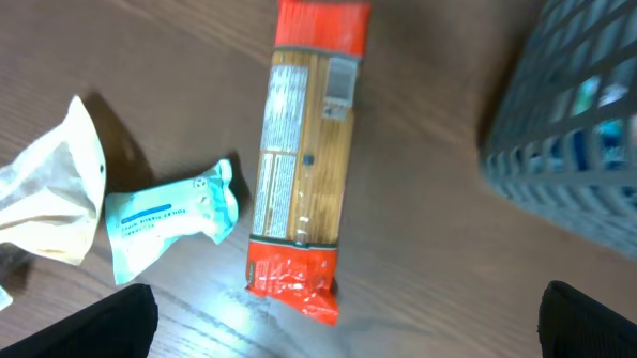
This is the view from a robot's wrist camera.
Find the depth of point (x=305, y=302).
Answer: 31.8 cm.
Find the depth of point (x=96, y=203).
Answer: 30.8 cm.
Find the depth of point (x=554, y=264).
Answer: 35.8 cm.
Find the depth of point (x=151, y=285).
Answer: 34.0 cm.
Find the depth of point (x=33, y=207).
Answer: 29.6 cm.
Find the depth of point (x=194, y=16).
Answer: 35.6 cm.
